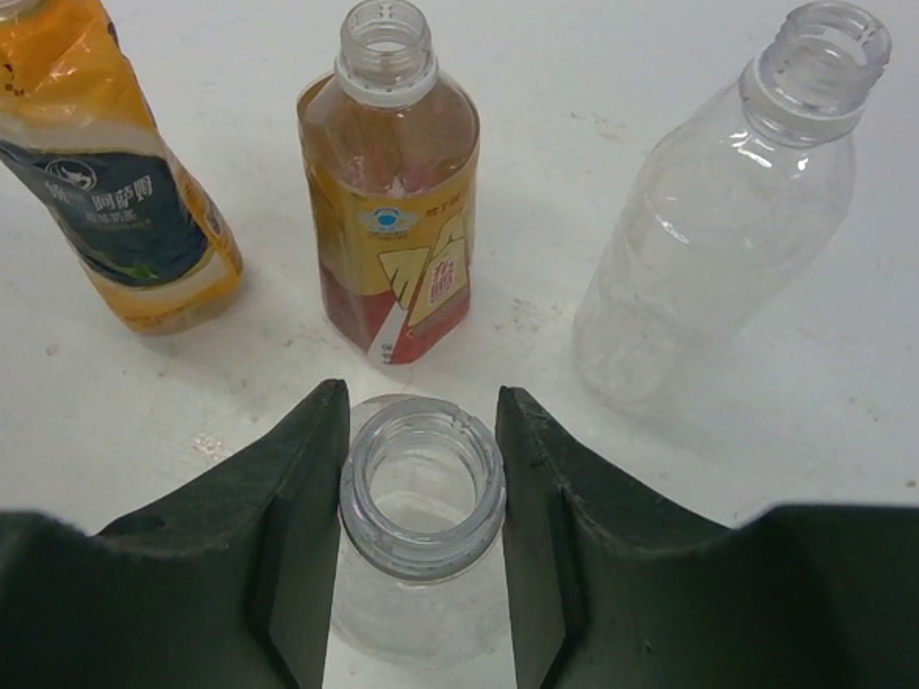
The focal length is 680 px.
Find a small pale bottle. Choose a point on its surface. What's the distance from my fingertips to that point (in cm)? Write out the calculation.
Where the fingertips would meet: pixel (421, 396), depth ≈ 14.9 cm
Small pale bottle: pixel (732, 216), depth ≈ 20.2 cm
Forward = object depth - fingertip depth = 20.2 - 14.9 = 5.3 cm
Right of the fingertips ≈ 9.2 cm
Down from the fingertips ≈ -4.7 cm
Total distance = √(forward² + right² + down²) = √(5.3² + 9.2² + (-4.7)²) = 11.6 cm
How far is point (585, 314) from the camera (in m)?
0.321
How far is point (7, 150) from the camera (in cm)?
21.4
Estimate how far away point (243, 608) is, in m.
0.064
